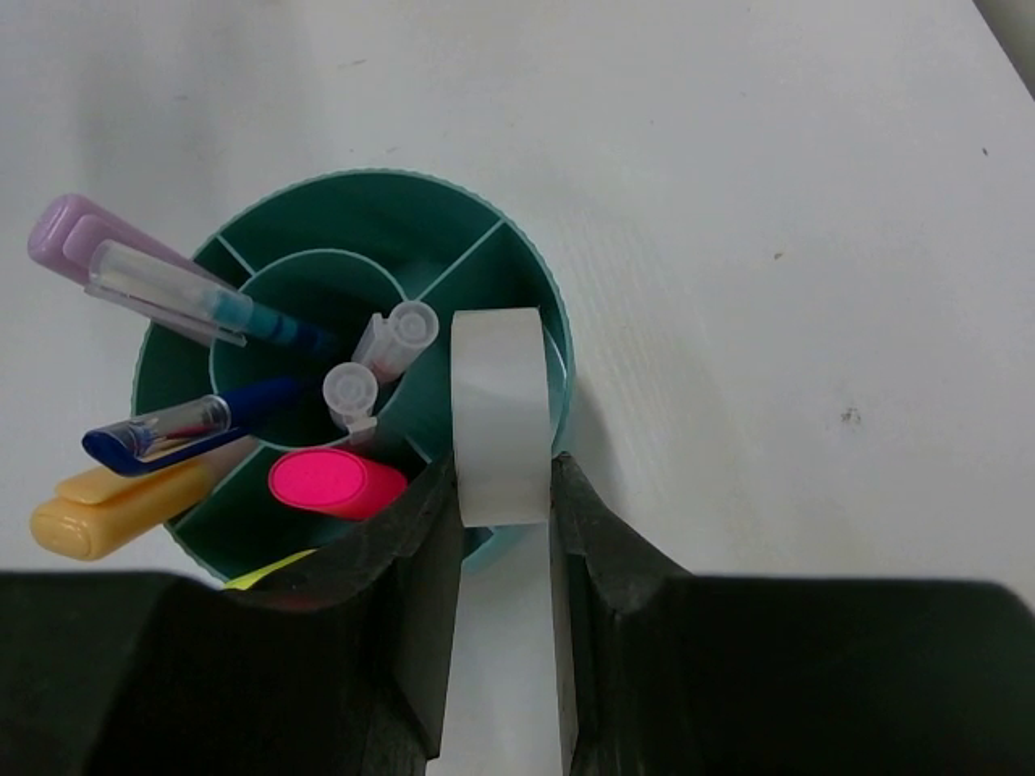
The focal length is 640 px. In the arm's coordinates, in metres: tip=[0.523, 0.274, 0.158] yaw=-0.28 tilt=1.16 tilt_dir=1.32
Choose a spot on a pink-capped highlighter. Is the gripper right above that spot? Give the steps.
Pink-capped highlighter: pixel (329, 480)
Spot straight below the gripper: (506, 464)
Error right in the image ≈ -0.045 m
Error up in the image ≈ -0.004 m
Image right, in the arm's axes = (cos(yaw), sin(yaw)) = (cos(-0.28), sin(-0.28)) = (0.961, -0.276)
Image up, in the arm's axes = (-sin(yaw), cos(yaw)) = (0.276, 0.961)
Move = error right × image right + error up × image up = -0.045 × (0.961, -0.276) + (-0.004) × (0.276, 0.961) = (-0.044, 0.009) m
Target = tip + move = (0.523, 0.274) + (-0.044, 0.009) = (0.479, 0.283) m
Length of the move = √((-0.044)² + 0.009²) = 0.045 m
Lined up (within 0.02 m)? 0.045 ≥ 0.02, so no
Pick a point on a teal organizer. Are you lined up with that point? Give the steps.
Teal organizer: pixel (350, 270)
Spot straight below the gripper: (506, 464)
Error right in the image ≈ -0.051 m
Error up in the image ≈ 0.063 m
Image right, in the arm's axes = (cos(yaw), sin(yaw)) = (cos(-0.28), sin(-0.28)) = (0.961, -0.276)
Image up, in the arm's axes = (-sin(yaw), cos(yaw)) = (0.276, 0.961)
Move = error right × image right + error up × image up = -0.051 × (0.961, -0.276) + 0.063 × (0.276, 0.961) = (-0.032, 0.075) m
Target = tip + move = (0.523, 0.274) + (-0.032, 0.075) = (0.491, 0.349) m
Length of the move = √((-0.032)² + 0.075²) = 0.082 m
Lined up (within 0.02 m)? 0.082 ≥ 0.02, so no
